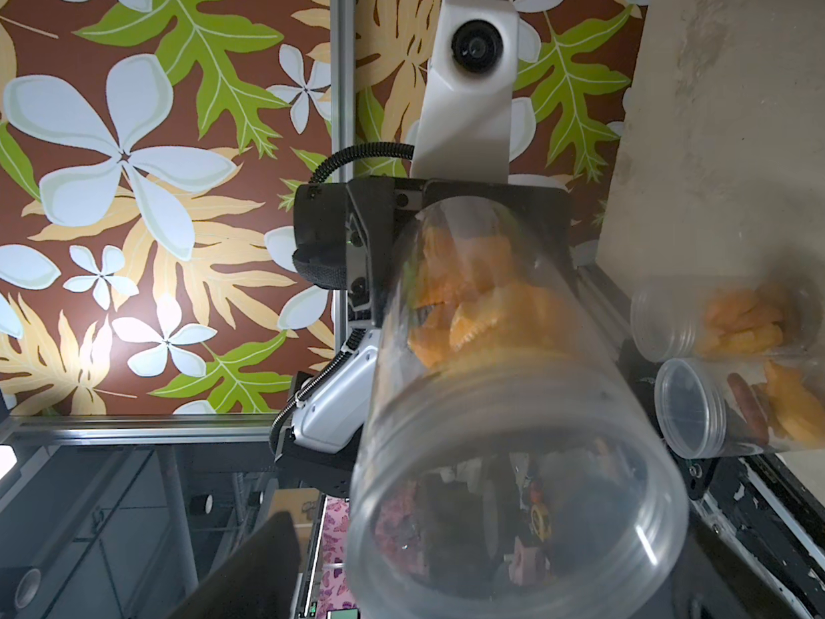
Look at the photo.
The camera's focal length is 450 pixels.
* **the jar at pixel (749, 405) forward offset from fingertips along the gripper's pointing direction:** 18 cm
* **the jar at pixel (749, 405) offset left or right of the gripper:** right: 19 cm
